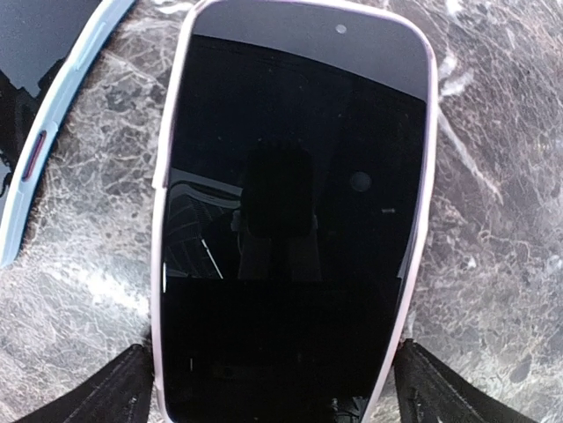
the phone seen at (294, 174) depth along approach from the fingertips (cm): 2.2
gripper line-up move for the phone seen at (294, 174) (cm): 0.6 right / 6.0 up
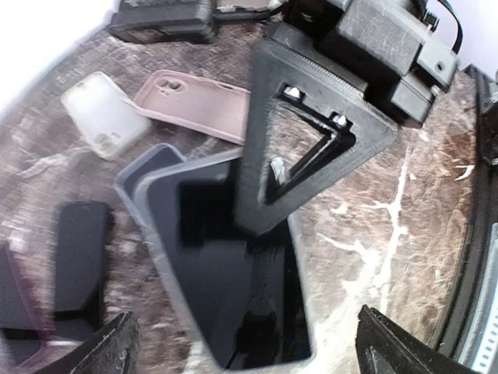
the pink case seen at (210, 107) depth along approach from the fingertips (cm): 25.8
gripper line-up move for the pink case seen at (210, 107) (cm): 4.3 left / 5.0 up
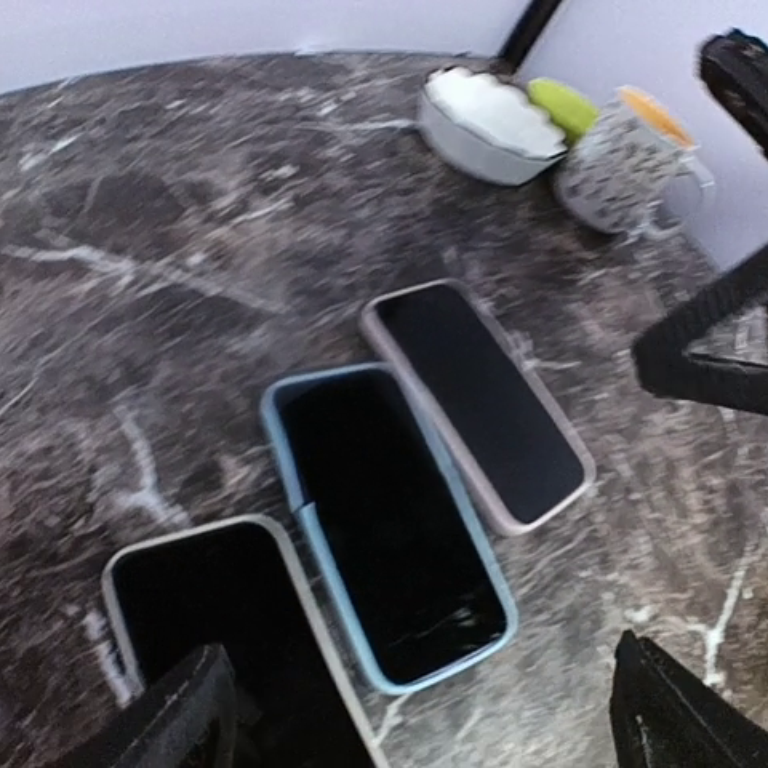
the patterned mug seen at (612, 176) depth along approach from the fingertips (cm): 40.7
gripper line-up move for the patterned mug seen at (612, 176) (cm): 16.8 right / 7.8 up
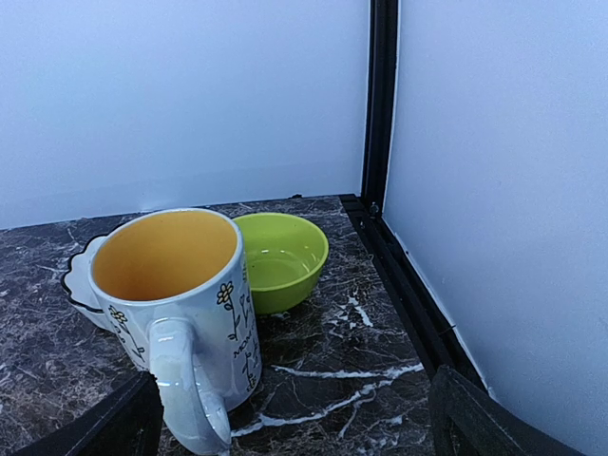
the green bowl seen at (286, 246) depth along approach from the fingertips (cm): 22.0
